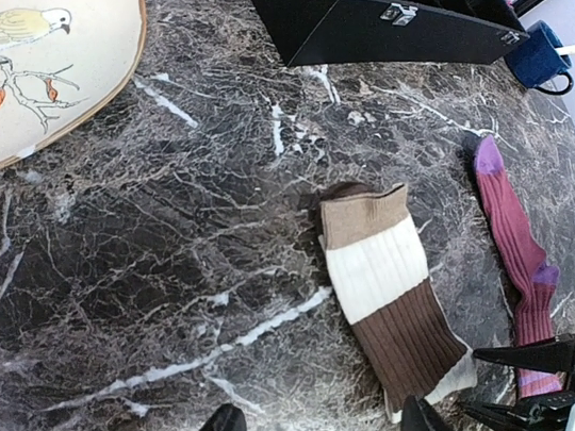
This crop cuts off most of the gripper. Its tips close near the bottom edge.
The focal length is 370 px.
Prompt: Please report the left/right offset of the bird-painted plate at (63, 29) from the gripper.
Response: 156 millimetres to the left.

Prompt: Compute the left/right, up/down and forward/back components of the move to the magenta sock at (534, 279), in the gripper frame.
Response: 222 millimetres to the right, 99 millimetres down and 215 millimetres forward.

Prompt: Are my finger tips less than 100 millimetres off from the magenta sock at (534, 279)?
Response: No.

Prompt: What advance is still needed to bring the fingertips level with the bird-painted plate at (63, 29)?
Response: 136 millimetres.

